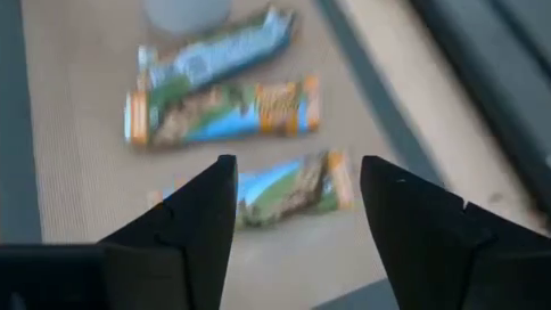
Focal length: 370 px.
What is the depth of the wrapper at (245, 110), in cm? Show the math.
Physical span ≈ 14.0 cm
Opposite edges: (125, 120), (320, 105)
Span in pixels = √((320 - 125)² + (120 - 105)²) = 196 px
Distance = focal length · physical span / span in pixels = 370 · 14.0 / 196 = 26.4 cm
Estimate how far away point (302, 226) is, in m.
0.248
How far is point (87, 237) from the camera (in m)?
0.232
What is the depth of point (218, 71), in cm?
27.9
